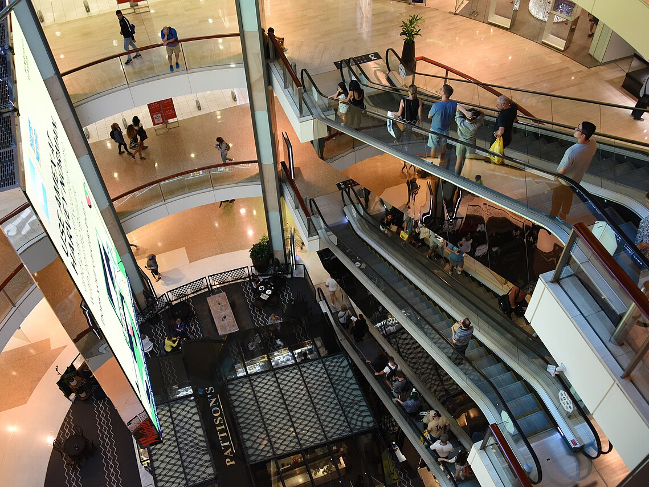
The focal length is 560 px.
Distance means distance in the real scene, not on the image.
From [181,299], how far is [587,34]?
1247 cm

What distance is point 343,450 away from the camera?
11459 mm

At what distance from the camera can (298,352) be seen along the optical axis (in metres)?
12.8

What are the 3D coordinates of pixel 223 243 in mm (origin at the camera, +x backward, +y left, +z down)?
(-15973, 2882, 8)

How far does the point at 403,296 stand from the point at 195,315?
227 inches

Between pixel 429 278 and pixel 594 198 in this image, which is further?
pixel 429 278

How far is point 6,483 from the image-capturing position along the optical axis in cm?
1142

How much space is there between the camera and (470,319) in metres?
9.39

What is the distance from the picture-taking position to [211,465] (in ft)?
35.5

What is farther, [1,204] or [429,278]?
[429,278]

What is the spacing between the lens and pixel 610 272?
502cm

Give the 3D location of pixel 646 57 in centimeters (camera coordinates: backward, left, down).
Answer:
(-961, -556, -322)

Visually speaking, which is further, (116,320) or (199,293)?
(199,293)

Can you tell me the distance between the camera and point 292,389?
39.5 ft

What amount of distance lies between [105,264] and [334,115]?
17.7 ft

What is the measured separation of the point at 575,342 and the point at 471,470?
5.23 meters

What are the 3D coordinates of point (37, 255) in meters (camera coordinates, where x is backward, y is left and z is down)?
(-4.01, 2.05, 0.08)

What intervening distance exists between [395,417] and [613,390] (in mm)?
6878

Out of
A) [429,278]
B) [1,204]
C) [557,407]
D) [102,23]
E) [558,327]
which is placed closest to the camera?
[1,204]

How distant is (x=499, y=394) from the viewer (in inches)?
325

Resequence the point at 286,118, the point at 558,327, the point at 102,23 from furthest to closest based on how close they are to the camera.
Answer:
the point at 286,118 → the point at 102,23 → the point at 558,327

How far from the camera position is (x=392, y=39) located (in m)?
13.4

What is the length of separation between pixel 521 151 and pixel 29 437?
37.8 feet
